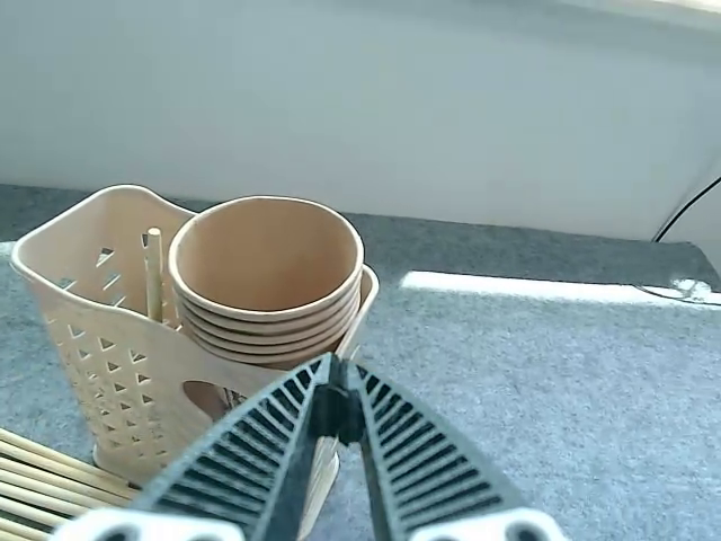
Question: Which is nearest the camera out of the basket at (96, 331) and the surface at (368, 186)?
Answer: the basket at (96, 331)

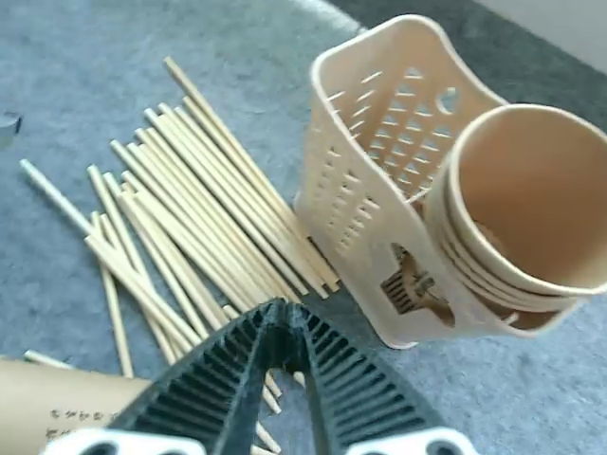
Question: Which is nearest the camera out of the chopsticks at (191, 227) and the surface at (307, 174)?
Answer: the surface at (307, 174)

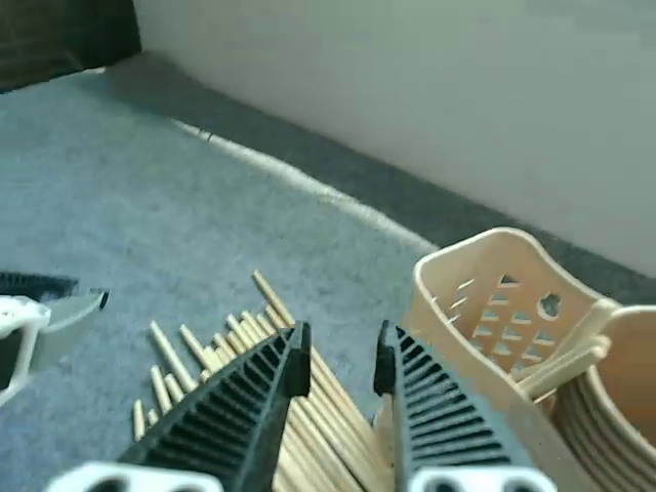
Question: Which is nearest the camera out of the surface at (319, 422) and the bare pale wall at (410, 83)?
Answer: the surface at (319, 422)

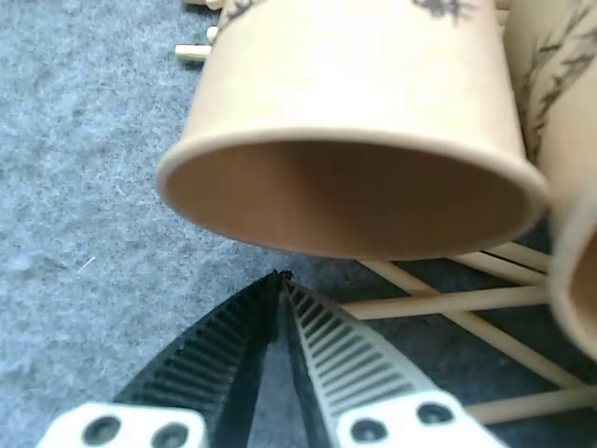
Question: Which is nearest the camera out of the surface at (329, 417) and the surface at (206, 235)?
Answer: the surface at (329, 417)

